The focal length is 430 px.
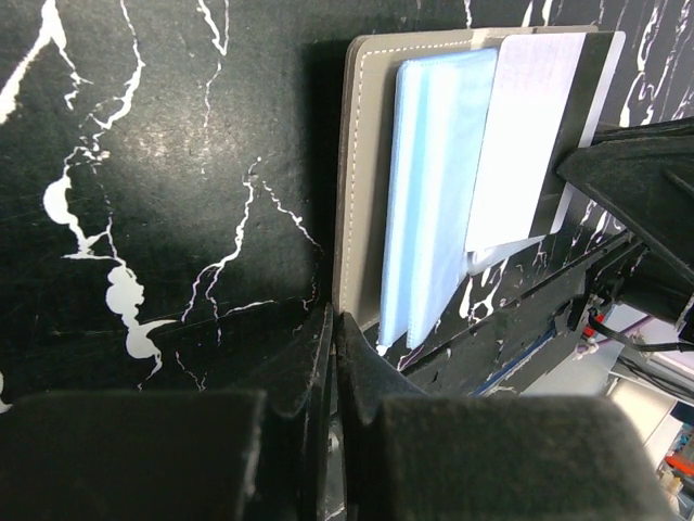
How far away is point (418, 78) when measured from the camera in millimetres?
106

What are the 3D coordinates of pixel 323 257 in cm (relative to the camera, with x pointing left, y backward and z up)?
(0.5, -14.2, 0.2)

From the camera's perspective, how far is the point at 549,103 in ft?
0.51

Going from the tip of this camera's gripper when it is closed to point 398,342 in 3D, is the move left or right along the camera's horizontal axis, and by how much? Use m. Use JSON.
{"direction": "right", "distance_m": 0.029}

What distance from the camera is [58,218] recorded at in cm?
8.6

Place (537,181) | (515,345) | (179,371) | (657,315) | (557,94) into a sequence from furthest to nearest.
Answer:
(657,315) > (515,345) > (537,181) > (557,94) > (179,371)

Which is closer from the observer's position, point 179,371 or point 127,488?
point 127,488

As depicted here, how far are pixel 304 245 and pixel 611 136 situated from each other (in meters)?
0.14

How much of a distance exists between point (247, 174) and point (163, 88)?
2.9 cm

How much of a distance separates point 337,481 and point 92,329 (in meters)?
0.16

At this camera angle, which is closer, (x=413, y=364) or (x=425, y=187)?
(x=425, y=187)

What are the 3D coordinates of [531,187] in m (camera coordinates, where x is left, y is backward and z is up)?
(-0.082, -0.179, 0.032)

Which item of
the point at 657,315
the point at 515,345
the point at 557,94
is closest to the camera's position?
the point at 557,94

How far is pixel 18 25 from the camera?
7.1 cm

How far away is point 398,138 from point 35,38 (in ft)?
0.26

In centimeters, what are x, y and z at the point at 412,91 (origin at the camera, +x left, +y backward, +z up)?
(-1.9, -10.7, 4.3)

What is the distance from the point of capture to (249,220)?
0.12 m

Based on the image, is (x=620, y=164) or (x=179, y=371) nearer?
(x=179, y=371)

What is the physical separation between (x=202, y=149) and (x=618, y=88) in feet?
0.83

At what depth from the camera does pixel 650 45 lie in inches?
9.76

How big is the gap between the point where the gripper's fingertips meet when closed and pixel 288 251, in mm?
32

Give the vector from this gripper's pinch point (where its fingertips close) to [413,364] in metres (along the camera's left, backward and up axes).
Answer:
(-0.041, -0.075, -0.034)

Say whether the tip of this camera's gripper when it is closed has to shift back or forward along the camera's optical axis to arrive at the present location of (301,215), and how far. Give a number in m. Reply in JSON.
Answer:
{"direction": "back", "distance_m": 0.021}

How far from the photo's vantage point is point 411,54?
11.0cm

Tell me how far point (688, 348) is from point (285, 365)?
0.43 metres

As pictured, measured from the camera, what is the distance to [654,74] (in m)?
0.27

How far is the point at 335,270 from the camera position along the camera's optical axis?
0.440ft
